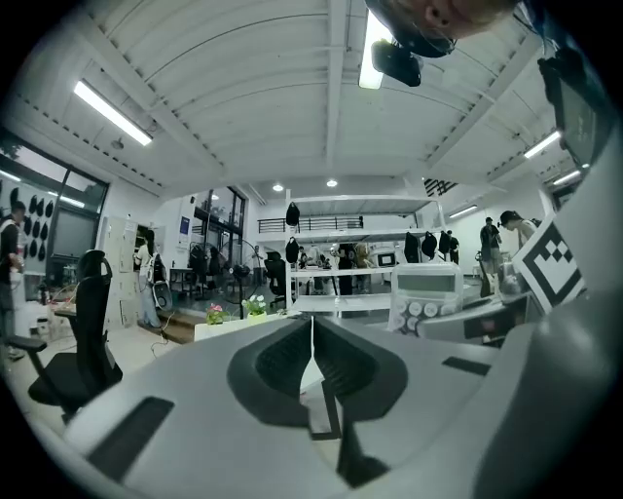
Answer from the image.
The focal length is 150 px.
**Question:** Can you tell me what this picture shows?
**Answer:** It is a fisheye view past a dark gripper into a bright workshop-like room with white shelves, a black office chair, potted flowers and several people in the background.

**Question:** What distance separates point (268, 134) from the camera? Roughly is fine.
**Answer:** The range from the camera to point (268, 134) is 1.7 metres.

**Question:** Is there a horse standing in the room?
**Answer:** No, there is no horse in the room.

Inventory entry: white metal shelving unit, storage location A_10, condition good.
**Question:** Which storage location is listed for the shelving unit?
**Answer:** The listed storage location is A_10.

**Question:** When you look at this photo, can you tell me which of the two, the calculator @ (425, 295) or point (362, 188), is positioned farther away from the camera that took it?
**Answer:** Out of the calculator @ (425, 295) and point (362, 188), the one further from the camera is point (362, 188).

